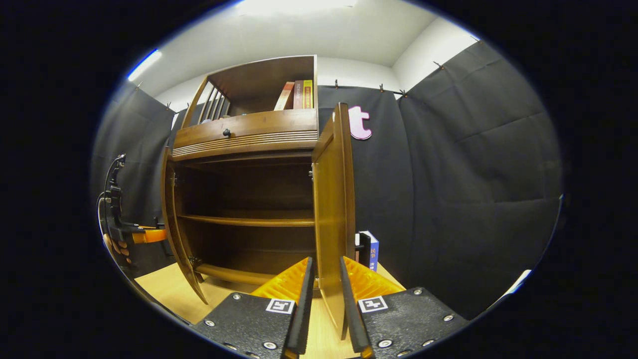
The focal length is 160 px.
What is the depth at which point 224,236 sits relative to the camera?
0.833 meters

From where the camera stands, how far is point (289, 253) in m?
0.853

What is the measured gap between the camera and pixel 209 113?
0.639 m

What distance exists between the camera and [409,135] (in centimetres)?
104.1

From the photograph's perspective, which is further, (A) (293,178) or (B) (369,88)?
(B) (369,88)

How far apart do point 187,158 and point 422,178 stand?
1.292 metres

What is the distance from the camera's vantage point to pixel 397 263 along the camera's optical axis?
0.958 metres

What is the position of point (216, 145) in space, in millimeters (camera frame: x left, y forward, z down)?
(348, 437, -143)

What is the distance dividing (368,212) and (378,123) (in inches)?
28.84

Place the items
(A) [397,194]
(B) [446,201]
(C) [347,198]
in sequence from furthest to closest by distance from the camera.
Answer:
1. (A) [397,194]
2. (B) [446,201]
3. (C) [347,198]

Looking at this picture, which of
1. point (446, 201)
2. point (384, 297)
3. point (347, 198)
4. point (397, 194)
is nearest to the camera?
point (384, 297)

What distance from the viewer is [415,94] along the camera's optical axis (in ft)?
2.925

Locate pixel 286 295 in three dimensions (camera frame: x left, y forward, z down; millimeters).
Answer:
(23, 78, 83)

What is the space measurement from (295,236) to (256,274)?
373 millimetres

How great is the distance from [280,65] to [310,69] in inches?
6.61

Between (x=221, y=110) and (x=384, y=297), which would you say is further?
(x=221, y=110)

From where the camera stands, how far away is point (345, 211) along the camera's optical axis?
6.71 inches

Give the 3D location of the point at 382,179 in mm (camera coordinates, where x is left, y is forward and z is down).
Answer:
(-414, 1020, -31)

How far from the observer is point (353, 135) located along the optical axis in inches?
41.21

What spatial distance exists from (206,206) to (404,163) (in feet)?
4.232

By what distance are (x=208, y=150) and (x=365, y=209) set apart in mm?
940

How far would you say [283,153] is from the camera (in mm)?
465

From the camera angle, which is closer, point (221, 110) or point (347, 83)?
point (221, 110)
